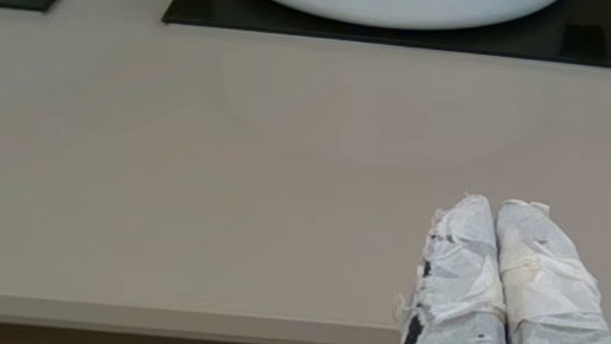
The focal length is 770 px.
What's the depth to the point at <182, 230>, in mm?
Its depth is about 400 mm.
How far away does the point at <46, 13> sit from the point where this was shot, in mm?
I'd say 589 mm.
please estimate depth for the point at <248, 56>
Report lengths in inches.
The depth is 21.6 in.
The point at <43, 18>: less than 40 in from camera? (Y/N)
Y
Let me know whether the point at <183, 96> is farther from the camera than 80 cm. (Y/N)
N
